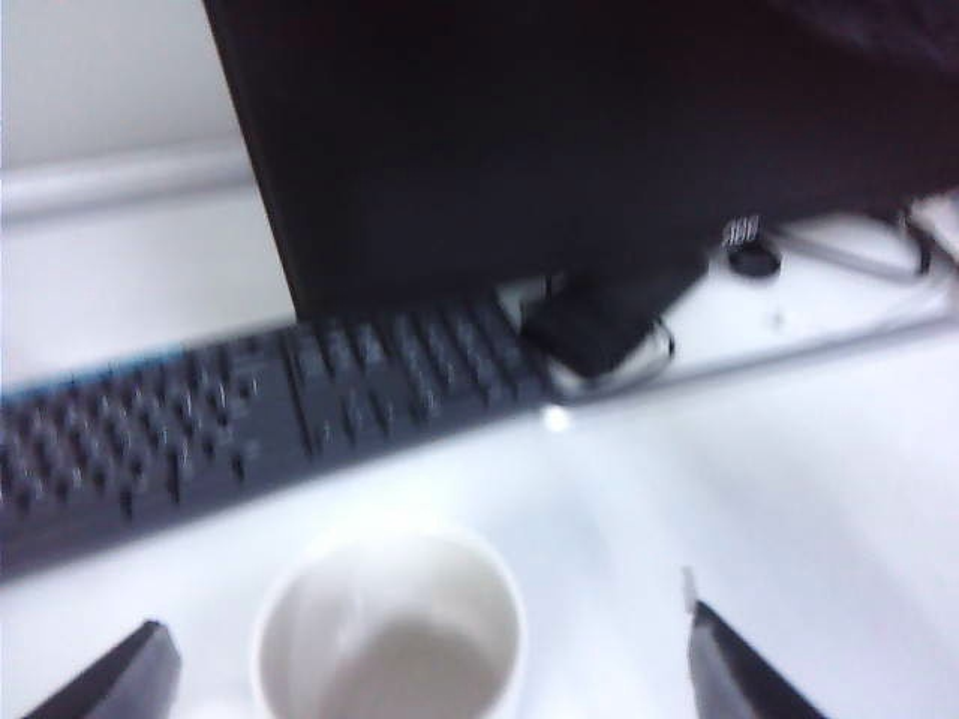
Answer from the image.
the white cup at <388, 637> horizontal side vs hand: left
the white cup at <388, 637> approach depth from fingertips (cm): 12.6
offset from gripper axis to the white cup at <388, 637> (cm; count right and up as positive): [-3.5, -15.7]
